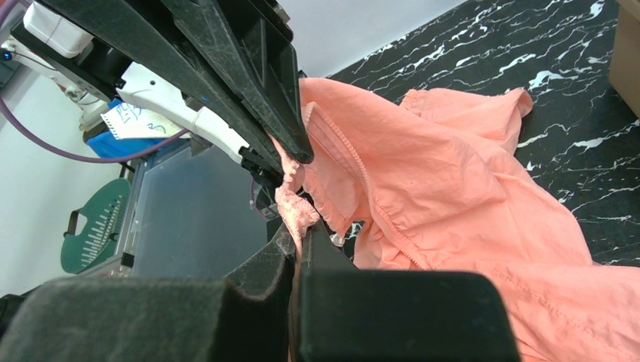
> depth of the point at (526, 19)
about 0.53 meters
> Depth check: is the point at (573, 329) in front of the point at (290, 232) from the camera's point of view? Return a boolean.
false
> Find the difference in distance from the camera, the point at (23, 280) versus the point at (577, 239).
about 1.36 meters
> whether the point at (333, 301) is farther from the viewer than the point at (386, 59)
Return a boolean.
false
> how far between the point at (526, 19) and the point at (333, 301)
about 0.67 meters
